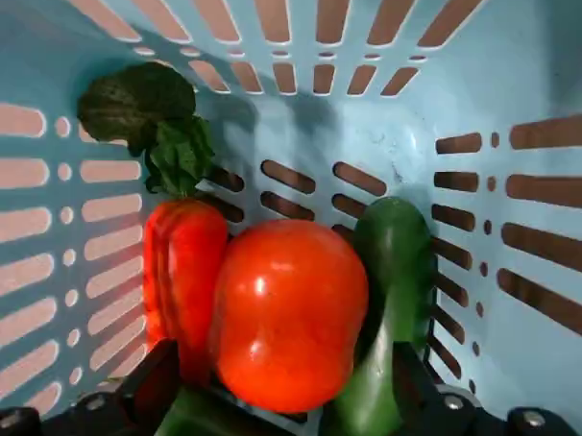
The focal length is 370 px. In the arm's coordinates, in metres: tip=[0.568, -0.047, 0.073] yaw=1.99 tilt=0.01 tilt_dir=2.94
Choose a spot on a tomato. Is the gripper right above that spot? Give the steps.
Tomato: at (291, 288)
Where the gripper would land: (288, 346)
Gap right in the picture ≈ 0.002 m
Gap up in the picture ≈ 0.026 m
Picture right, in the arm's axes = (cos(yaw), sin(yaw)) = (cos(1.99), sin(1.99)) = (-0.407, 0.913)
Picture up, in the arm's axes = (-sin(yaw), cos(yaw)) = (-0.913, -0.407)
Move = gap right × picture right + gap up × picture up = 0.002 × (-0.407, 0.913) + 0.026 × (-0.913, -0.407) = (-0.025, -0.009) m
New position = tip + move = (0.568, -0.047) + (-0.025, -0.009) = (0.543, -0.056) m
Length of the move = √((-0.025)² + (-0.009)²) = 0.027 m
Lined up (within 0.02 m)? 0.027 ≥ 0.02, so no
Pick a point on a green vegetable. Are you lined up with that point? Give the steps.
Green vegetable: at (391, 232)
Where the gripper would land: (288, 346)
Gap right in the picture ≈ 0.050 m
Gap up in the picture ≈ 0.042 m
Picture right, in the arm's axes = (cos(yaw), sin(yaw)) = (cos(1.99), sin(1.99)) = (-0.407, 0.913)
Picture up, in the arm's axes = (-sin(yaw), cos(yaw)) = (-0.913, -0.407)
Move = gap right × picture right + gap up × picture up = 0.050 × (-0.407, 0.913) + 0.042 × (-0.913, -0.407) = (-0.059, 0.029) m
New position = tip + move = (0.568, -0.047) + (-0.059, 0.029) = (0.509, -0.018) m
Length of the move = √((-0.059)² + 0.029²) = 0.066 m
Lined up (within 0.02 m)? 0.066 ≥ 0.02, so no
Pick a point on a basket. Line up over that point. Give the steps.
Basket: at (459, 99)
Where the gripper would land: (288, 346)
Gap right in the picture ≈ 0.076 m
Gap up in the picture ≈ 0.104 m
Picture right, in the arm's axes = (cos(yaw), sin(yaw)) = (cos(1.99), sin(1.99)) = (-0.407, 0.913)
Picture up, in the arm's axes = (-sin(yaw), cos(yaw)) = (-0.913, -0.407)
Move = gap right × picture right + gap up × picture up = 0.076 × (-0.407, 0.913) + 0.104 × (-0.913, -0.407) = (-0.126, 0.027) m
New position = tip + move = (0.568, -0.047) + (-0.126, 0.027) = (0.442, -0.020) m
Length of the move = √((-0.126)² + 0.027²) = 0.129 m
Lined up already (within 0.02 m)? 0.129 ≥ 0.02, so no
